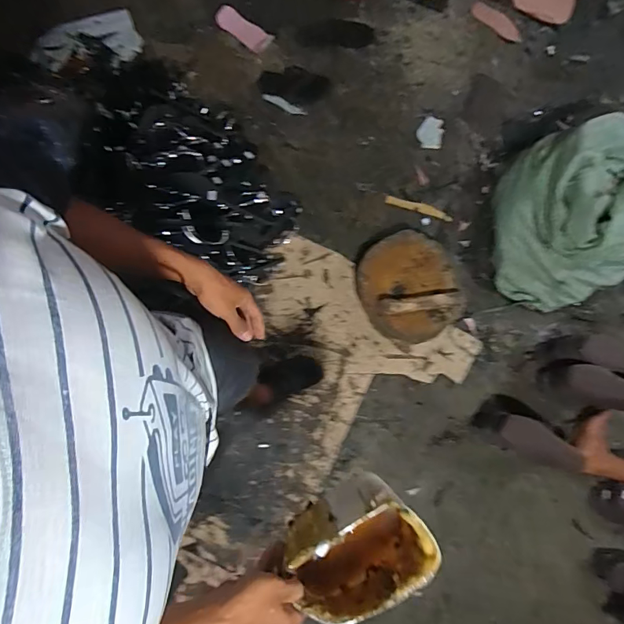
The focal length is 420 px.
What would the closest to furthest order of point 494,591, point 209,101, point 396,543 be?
point 396,543
point 494,591
point 209,101

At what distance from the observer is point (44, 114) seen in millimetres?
1299

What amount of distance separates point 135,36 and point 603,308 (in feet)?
6.525

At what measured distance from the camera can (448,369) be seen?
1.437 meters

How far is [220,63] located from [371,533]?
152.5 cm

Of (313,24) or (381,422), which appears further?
(313,24)

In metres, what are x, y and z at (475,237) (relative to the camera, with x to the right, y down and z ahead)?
(0.592, -0.273, 1.568)

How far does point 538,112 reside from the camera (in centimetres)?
165.9

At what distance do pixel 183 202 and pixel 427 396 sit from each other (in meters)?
0.980

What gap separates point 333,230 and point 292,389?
0.569m

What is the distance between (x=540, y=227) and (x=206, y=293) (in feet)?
4.048

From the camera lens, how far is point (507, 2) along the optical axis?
1697 mm

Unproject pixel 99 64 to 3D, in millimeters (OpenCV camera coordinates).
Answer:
(-755, -877, 1417)

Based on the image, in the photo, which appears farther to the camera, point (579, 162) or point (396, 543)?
point (579, 162)

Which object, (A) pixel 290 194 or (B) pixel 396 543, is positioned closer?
(B) pixel 396 543

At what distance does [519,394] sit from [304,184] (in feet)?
3.330

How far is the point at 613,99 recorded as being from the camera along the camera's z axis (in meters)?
1.644

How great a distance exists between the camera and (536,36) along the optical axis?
1729 millimetres

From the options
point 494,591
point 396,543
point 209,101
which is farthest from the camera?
point 209,101

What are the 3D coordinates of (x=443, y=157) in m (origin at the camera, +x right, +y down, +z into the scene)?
(0.476, -0.565, 1.555)

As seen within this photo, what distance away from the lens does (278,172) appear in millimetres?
1467

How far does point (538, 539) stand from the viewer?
138.6 cm

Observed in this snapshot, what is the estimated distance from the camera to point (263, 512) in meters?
1.323
